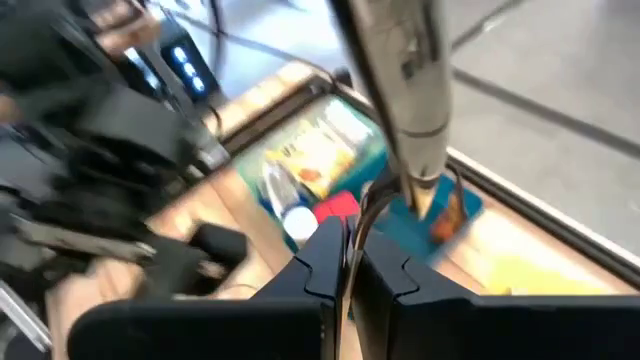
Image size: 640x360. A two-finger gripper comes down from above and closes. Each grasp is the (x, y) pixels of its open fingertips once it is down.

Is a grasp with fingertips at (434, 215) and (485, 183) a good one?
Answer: Yes

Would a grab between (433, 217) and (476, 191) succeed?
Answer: Yes

